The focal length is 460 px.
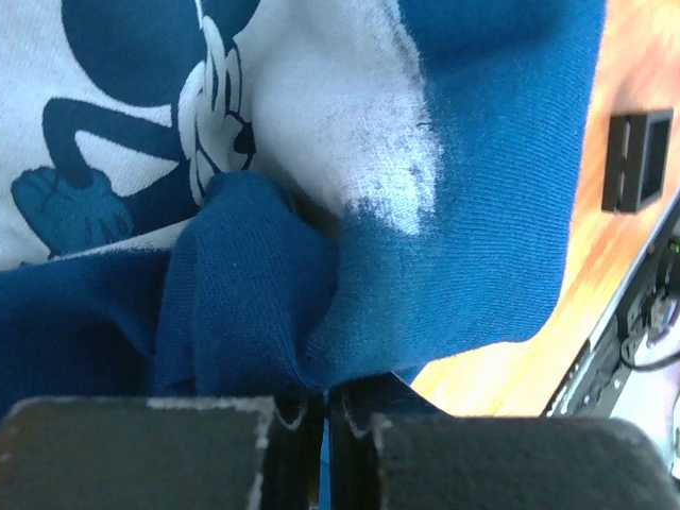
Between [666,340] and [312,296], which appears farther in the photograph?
[666,340]

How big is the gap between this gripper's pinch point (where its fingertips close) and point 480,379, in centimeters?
15.0

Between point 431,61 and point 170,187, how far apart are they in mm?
79

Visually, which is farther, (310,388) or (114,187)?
(114,187)

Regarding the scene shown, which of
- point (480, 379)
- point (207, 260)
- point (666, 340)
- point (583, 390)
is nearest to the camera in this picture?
point (207, 260)

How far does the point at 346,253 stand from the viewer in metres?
0.10

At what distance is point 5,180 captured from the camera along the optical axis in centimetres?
10.5

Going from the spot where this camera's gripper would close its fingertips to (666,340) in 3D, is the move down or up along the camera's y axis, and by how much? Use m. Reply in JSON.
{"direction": "down", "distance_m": 0.083}

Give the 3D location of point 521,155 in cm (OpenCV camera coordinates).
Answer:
(4.0, -2.2, 10.3)

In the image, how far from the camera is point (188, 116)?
0.430 ft

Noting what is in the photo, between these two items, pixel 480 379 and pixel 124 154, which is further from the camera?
pixel 480 379

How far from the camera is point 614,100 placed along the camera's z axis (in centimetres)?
31.8

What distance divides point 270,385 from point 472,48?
88 mm

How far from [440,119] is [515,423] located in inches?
3.20

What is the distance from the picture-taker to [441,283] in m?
0.10

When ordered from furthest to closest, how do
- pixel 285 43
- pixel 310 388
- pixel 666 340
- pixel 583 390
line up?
pixel 666 340 > pixel 583 390 > pixel 285 43 > pixel 310 388

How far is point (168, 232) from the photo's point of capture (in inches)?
5.04

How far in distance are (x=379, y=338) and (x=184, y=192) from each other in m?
0.07

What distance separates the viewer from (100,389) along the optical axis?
11.5cm

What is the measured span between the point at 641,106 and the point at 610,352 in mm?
210

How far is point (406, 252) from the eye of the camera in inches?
3.87

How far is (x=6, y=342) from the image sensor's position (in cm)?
10.4

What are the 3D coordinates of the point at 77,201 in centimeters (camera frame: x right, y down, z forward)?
(-6.8, -1.4, 11.6)

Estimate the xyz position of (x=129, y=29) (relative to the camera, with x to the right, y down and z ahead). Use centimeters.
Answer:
(-5.3, -5.7, 11.5)

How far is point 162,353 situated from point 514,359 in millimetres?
236

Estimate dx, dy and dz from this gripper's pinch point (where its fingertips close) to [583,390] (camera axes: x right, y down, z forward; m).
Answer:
(0.208, 0.095, 0.235)

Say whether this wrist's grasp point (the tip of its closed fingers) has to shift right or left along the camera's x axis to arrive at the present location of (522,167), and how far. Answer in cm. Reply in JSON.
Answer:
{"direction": "right", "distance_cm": 4.5}
